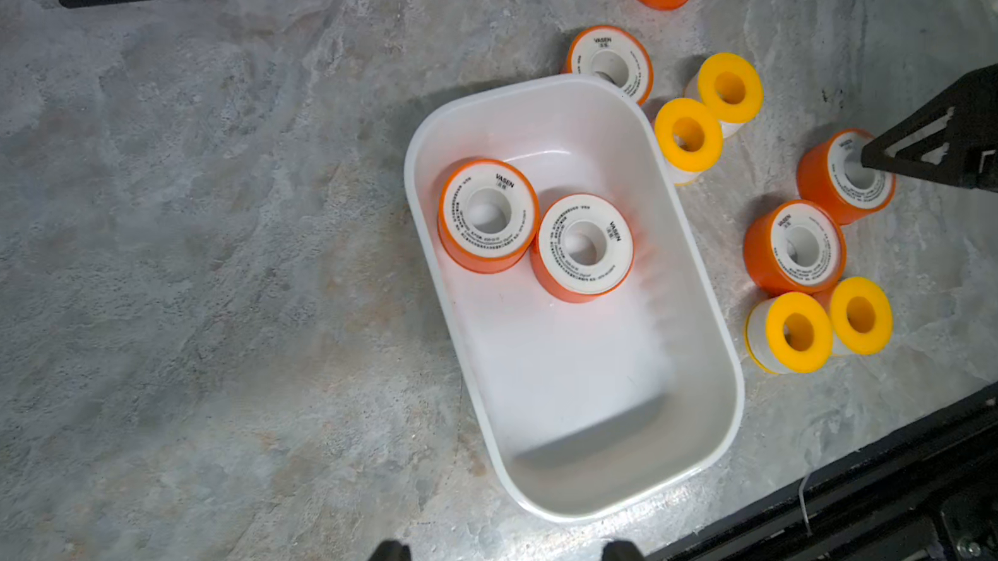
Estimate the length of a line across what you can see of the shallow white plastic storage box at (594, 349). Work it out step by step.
Actual size ~ 24.6 cm
Edges: (509, 86), (642, 497)
Apparent size = sqrt((642 - 509)**2 + (497 - 86)**2) = 432 px
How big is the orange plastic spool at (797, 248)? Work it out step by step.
Actual size ~ 7.8 cm
Edges: (745, 264), (843, 235)
Apparent size = sqrt((843 - 745)**2 + (264 - 235)**2) = 102 px
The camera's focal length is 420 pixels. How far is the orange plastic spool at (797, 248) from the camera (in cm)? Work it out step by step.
Distance from the camera = focal length * actual size / apparent size = 420 * 7.8 / 102 = 32.1 cm
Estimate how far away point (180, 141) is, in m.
0.290
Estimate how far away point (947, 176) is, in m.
0.296
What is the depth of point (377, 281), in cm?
29.7
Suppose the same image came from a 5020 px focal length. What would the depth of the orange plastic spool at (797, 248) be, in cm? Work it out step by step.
Distance from the camera = focal length * actual size / apparent size = 5020 * 7.8 / 102 = 383.9 cm
